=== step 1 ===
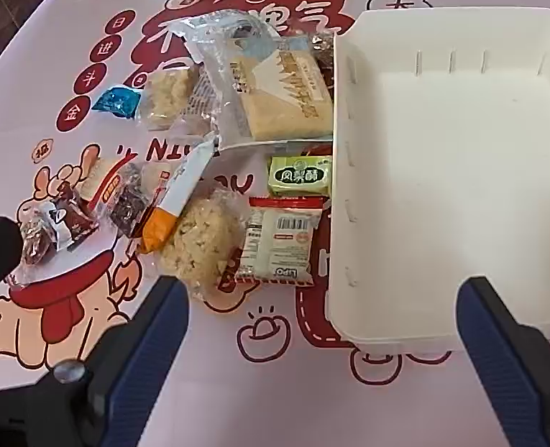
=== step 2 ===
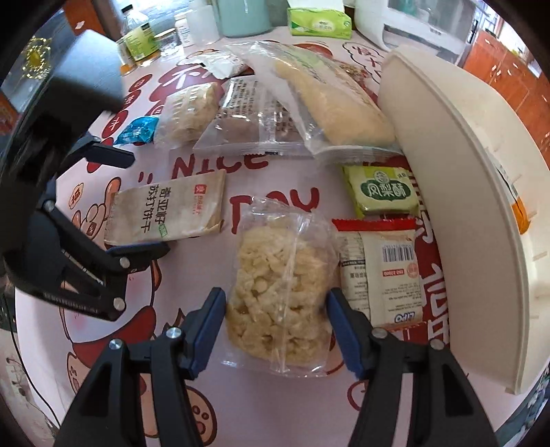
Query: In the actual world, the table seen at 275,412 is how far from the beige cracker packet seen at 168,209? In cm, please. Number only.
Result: 17.2
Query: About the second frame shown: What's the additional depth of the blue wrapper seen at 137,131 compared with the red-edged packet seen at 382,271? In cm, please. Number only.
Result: 5.6
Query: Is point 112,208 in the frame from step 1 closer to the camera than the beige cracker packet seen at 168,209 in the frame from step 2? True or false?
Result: false
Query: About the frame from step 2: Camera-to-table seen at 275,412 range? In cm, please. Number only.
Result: 11.0
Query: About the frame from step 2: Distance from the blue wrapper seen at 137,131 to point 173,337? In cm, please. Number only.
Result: 22.7
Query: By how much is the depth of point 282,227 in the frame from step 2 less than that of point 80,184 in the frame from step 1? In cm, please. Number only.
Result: 35.4
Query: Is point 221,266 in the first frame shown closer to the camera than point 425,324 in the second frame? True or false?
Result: false
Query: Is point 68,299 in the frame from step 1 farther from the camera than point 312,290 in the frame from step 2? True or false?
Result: true
